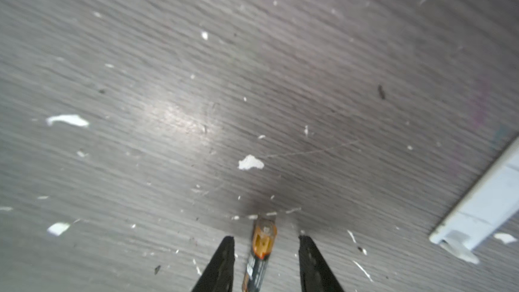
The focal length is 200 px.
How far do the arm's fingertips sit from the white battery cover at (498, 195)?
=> approximately 0.108 metres
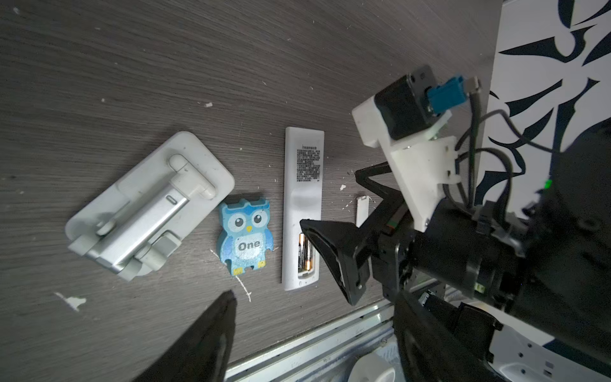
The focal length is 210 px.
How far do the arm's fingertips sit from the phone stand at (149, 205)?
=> approximately 0.147 metres
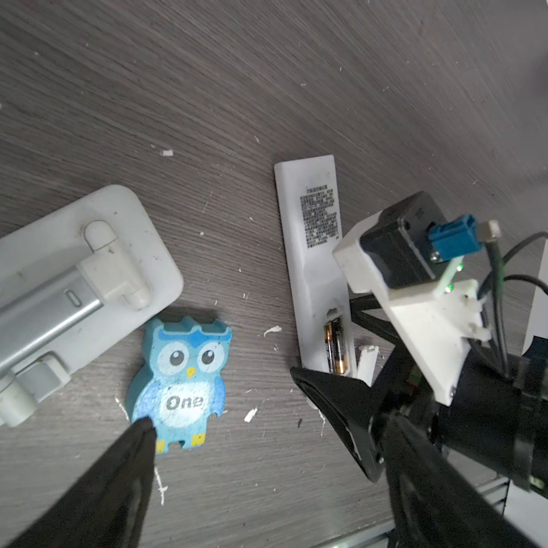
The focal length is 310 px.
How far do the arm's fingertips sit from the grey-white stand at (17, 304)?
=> approximately 0.112 metres
